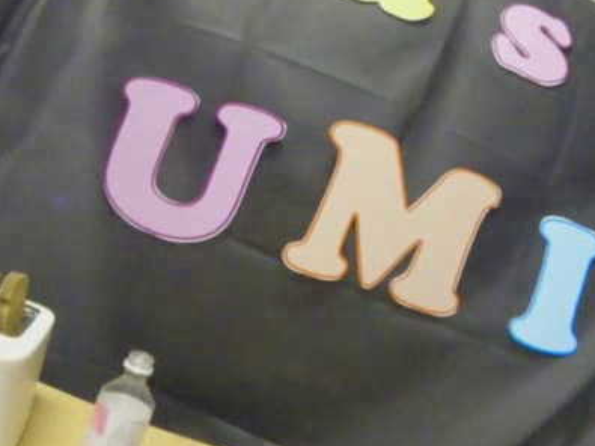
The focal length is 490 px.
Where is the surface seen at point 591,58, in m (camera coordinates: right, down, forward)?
(0.715, -0.491, 1.000)

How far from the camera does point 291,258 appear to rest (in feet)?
2.823

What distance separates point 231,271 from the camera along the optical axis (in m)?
0.850

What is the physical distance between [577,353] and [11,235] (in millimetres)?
1146

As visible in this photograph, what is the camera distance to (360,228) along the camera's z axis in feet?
2.878

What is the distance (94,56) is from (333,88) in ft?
1.569

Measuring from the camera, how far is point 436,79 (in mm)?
942

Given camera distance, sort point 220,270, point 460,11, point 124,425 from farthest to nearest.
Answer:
point 460,11, point 220,270, point 124,425

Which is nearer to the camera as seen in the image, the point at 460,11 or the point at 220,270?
the point at 220,270

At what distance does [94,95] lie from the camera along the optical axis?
86.9 centimetres

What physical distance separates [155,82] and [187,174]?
0.223 meters

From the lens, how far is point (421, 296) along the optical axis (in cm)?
86.5

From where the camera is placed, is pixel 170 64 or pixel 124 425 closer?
pixel 124 425

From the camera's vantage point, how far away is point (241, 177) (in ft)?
2.873

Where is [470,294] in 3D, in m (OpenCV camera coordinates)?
(0.324, 0.147, 0.873)

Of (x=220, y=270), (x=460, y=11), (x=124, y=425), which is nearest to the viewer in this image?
(x=124, y=425)

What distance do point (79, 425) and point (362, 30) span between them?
95.4 centimetres

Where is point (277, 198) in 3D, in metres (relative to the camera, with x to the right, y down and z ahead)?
(-0.034, -0.051, 0.873)

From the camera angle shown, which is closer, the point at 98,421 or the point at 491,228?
the point at 98,421

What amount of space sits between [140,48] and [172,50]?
65 millimetres

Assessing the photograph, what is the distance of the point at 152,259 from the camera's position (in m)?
0.843

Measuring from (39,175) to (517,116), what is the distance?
3.139 feet

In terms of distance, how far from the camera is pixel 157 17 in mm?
904
